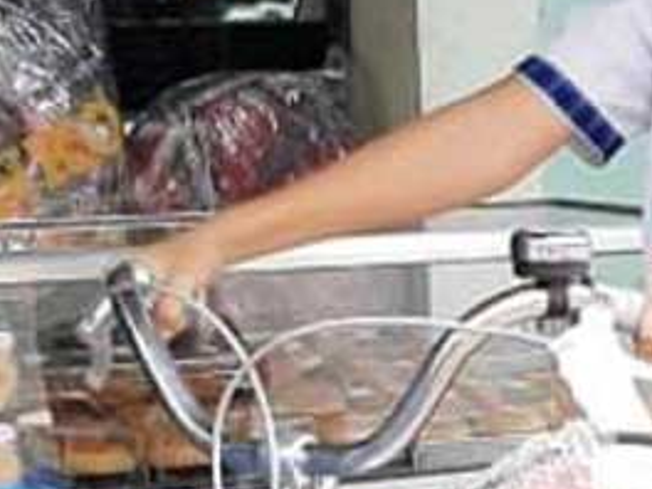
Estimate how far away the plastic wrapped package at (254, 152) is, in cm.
318.0
